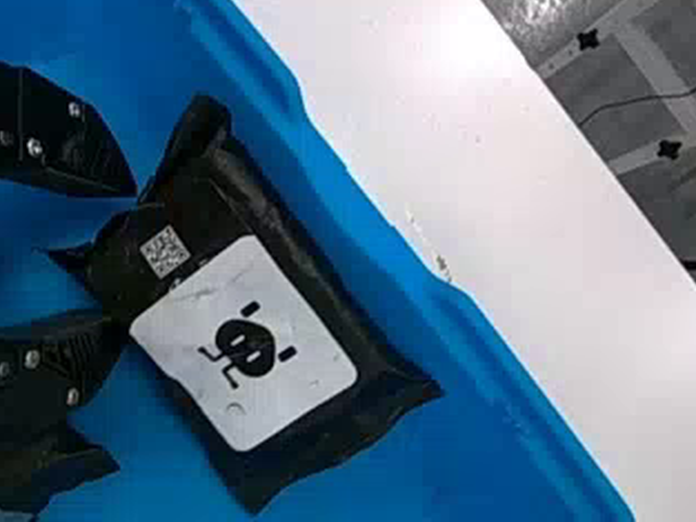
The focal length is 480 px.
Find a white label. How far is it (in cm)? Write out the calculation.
Pixel: (234, 336)
Edge pixels: (187, 277), (298, 419)
Apparent size = √((298 - 187)² + (419 - 277)²) = 180 px
Physical size ≈ 6.4 cm
Depth = focal length × physical size / apparent size = 480 × 6.4 / 180 = 17.1 cm
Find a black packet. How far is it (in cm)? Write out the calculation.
Pixel: (201, 267)
Edge pixels: (145, 191), (349, 457)
Apparent size = √((349 - 145)² + (457 - 191)²) = 335 px
Physical size ≈ 12.2 cm
Depth = focal length × physical size / apparent size = 480 × 12.2 / 335 = 17.5 cm
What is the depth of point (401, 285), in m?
0.165
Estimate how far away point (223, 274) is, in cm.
16.5
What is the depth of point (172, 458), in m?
0.194
